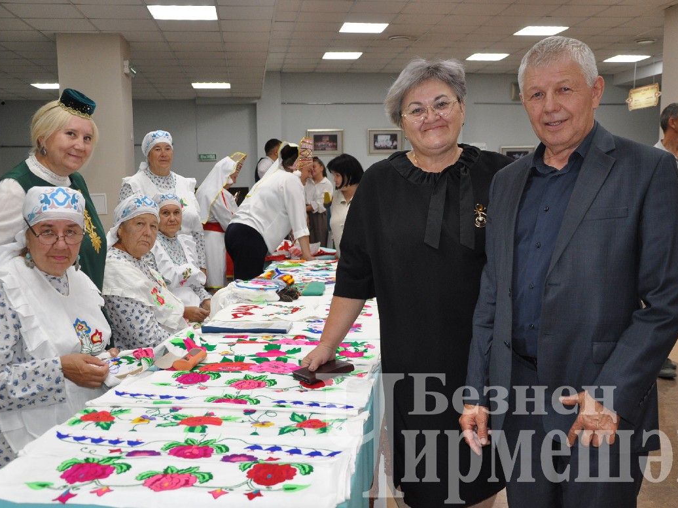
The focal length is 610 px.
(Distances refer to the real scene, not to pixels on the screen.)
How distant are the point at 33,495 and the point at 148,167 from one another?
3716 millimetres

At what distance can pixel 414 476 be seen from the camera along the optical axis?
5.54ft

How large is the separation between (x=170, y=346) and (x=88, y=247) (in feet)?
2.73

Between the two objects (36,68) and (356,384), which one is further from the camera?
(36,68)

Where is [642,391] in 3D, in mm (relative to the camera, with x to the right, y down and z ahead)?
(629, 285, 1271)

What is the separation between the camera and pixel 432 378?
5.51 ft

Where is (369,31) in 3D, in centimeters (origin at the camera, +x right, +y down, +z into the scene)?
(44, -325, 889)

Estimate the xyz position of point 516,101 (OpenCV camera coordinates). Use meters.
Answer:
(3.68, -3.16, 12.65)

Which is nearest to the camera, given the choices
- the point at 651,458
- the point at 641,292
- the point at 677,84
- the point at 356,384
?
the point at 641,292

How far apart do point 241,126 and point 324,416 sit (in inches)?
478

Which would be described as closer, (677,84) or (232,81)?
(677,84)

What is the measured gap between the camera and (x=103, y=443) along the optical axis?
1.21 meters

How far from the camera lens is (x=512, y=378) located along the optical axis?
1.50m

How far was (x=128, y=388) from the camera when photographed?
157 cm

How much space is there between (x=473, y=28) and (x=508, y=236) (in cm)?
807

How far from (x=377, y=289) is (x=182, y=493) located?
2.96 feet

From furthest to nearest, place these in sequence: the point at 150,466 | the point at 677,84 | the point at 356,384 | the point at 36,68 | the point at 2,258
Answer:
the point at 36,68, the point at 677,84, the point at 2,258, the point at 356,384, the point at 150,466

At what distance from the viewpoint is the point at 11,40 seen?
24.5ft

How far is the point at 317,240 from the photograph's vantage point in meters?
7.83

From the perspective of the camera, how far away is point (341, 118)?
1253 cm

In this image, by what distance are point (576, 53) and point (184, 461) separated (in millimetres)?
1192

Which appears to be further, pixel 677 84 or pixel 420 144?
pixel 677 84

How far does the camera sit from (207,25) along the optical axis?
22.4 ft
